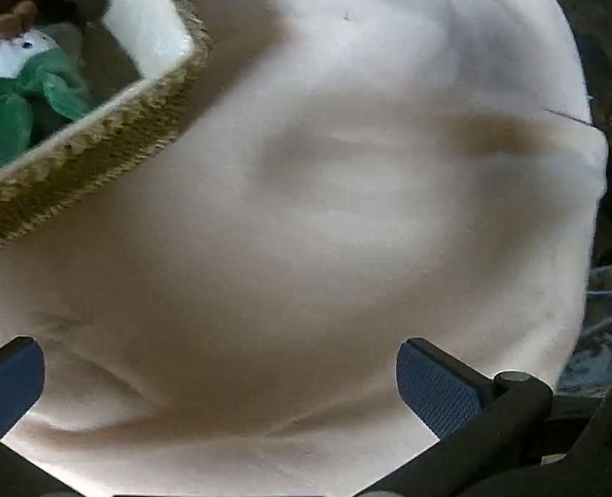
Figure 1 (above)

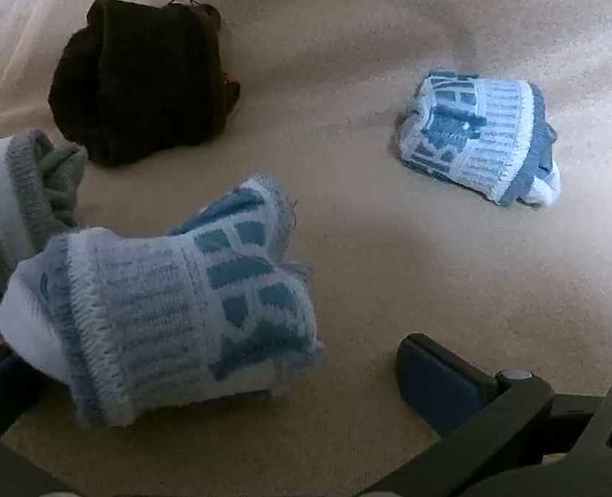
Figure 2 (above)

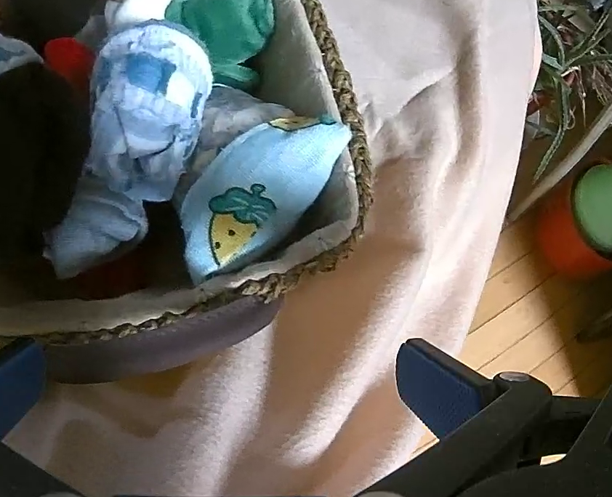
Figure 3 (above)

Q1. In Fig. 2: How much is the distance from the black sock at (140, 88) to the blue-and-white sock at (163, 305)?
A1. About 13.6 centimeters, straight-line.

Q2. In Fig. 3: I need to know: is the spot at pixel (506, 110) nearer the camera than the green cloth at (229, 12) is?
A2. no

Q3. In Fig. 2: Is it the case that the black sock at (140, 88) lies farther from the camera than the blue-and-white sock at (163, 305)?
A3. yes

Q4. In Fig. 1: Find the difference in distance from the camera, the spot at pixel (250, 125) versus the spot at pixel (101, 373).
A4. It's 5.7 centimeters farther away.

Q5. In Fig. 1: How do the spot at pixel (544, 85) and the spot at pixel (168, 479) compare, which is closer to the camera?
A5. Going with the spot at pixel (168, 479).

